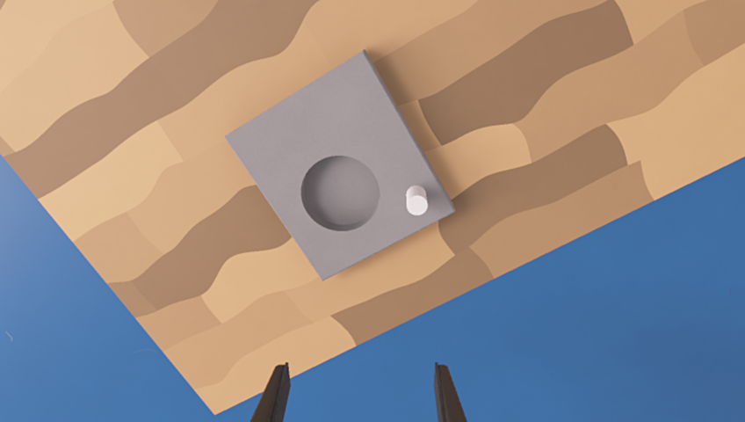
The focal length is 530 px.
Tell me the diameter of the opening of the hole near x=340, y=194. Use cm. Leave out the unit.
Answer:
2.9
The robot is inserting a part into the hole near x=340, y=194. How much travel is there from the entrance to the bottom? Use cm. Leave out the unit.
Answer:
0.7
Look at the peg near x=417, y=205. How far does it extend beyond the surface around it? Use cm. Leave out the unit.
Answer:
1.2
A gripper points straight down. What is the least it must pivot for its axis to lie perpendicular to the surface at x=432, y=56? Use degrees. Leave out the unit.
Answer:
0
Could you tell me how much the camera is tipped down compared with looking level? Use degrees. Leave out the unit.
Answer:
70
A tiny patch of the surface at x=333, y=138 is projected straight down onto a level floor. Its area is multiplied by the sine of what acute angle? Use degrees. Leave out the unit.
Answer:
90
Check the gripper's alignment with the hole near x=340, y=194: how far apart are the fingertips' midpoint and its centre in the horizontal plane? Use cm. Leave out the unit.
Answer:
2.7
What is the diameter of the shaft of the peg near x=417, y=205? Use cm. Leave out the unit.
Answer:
0.7
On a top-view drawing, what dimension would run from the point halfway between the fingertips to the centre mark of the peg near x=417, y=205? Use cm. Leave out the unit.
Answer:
2.9
